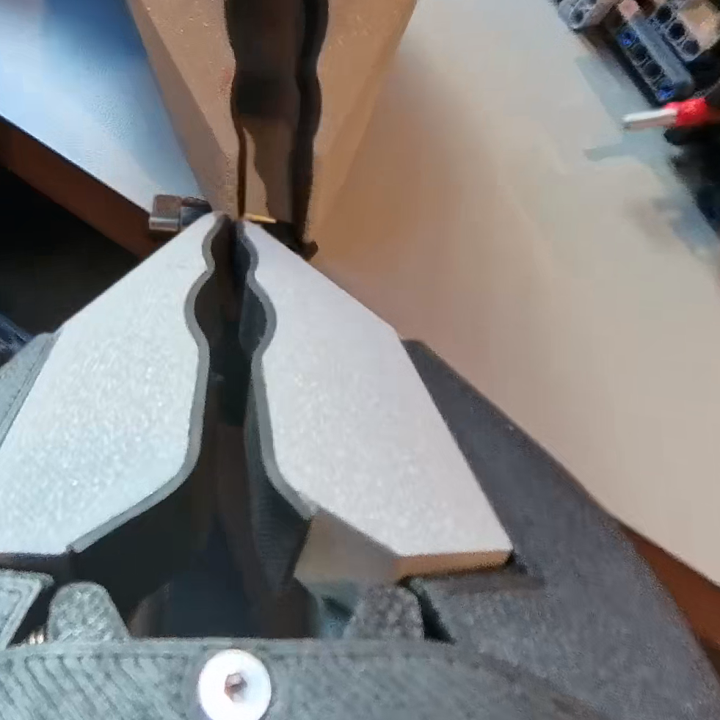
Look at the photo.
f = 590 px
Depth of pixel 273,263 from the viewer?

Roughly 0.113 metres

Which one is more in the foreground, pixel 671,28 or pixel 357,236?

Pixel 357,236

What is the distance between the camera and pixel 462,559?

Roughly 0.072 metres

